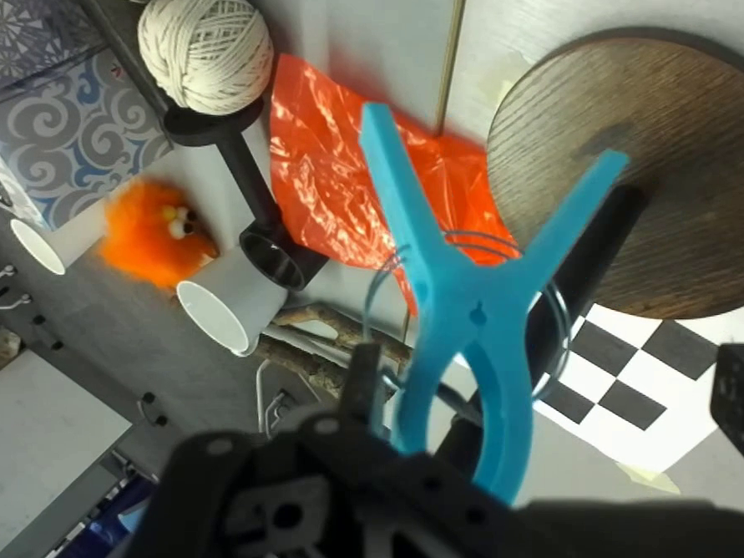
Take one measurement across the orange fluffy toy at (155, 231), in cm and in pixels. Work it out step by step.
Actual size ≈ 9.9 cm
Edges: (110, 265), (189, 208)
Size in the image = √((189 - 110)² + (265 - 208)²) = 97 px
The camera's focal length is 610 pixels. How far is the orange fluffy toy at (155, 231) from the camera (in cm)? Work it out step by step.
Depth = focal length · actual size / size in the image = 610 · 9.9 / 97 = 62.3 cm
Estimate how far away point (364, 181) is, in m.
0.41
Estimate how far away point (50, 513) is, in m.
4.52
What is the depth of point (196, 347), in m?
3.51
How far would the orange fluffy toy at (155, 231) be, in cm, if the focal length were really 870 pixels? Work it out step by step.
Depth = focal length · actual size / size in the image = 870 · 9.9 / 97 = 88.8 cm
